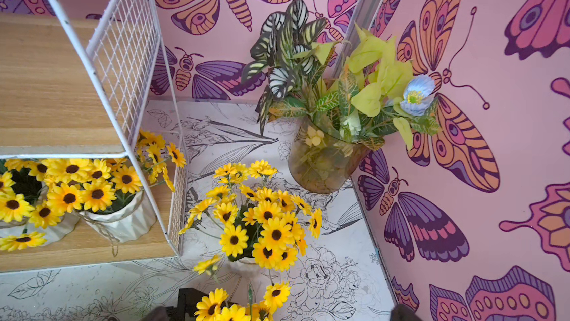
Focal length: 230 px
### How much farther forward along the tool axis is the foliage pot at [323, 161] than the fingertips (mm)? Answer in a sentence.
Only counting the approach direction, the foliage pot at [323, 161] is forward of the fingertip plane by 344mm.

### How far the fingers are from the white sunflower pot at [122, 225] (mm)? Answer in a sentence.
From the fingertips, the distance to the white sunflower pot at [122, 225] comes to 338mm.

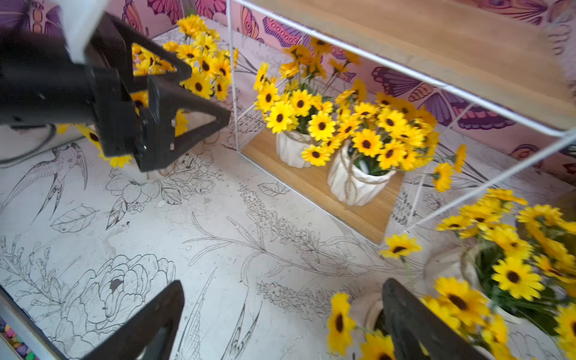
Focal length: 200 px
### How much farther forward along the tool axis is the white ribbed sunflower pot at [355, 186] than the fingertips (mm)? Answer in a sentence.
Only counting the approach direction, the white ribbed sunflower pot at [355, 186] is forward of the fingertip plane by 219mm.

